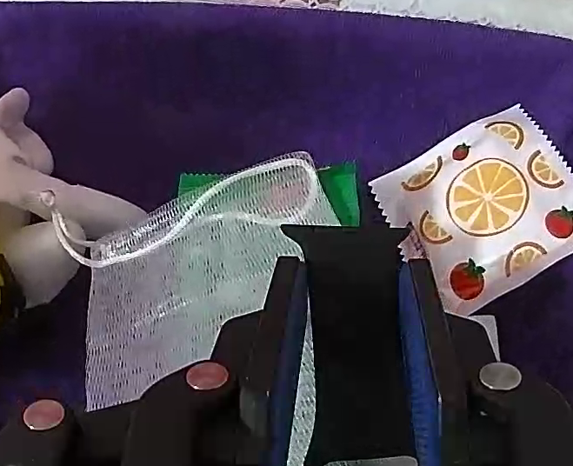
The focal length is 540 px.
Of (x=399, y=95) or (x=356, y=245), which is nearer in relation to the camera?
(x=356, y=245)

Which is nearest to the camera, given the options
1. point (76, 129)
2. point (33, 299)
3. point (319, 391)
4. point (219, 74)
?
point (319, 391)

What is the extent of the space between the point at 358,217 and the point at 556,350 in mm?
67

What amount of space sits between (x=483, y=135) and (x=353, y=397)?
4.17 inches

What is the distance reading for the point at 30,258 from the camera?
0.166m

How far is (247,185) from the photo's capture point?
0.507ft

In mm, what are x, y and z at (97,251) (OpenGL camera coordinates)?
(-60, -8, -165)

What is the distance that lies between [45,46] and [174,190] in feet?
0.384

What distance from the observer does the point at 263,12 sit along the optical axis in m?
0.202

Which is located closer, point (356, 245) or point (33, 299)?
point (356, 245)

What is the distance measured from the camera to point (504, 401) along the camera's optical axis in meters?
0.072

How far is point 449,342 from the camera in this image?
0.292 ft

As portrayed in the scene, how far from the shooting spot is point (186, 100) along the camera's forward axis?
8.86 inches

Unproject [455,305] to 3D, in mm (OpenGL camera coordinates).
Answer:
(50, -23, -155)

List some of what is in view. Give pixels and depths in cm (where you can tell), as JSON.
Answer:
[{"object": "black strap", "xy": [356, 382], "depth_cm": 11.6}, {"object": "fruit-print packet", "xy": [490, 208], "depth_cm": 16.0}, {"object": "white mesh bag", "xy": [177, 286]}]

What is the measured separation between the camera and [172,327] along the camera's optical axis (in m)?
0.144

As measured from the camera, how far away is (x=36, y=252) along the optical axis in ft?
0.546

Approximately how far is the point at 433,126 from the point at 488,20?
4.6 centimetres
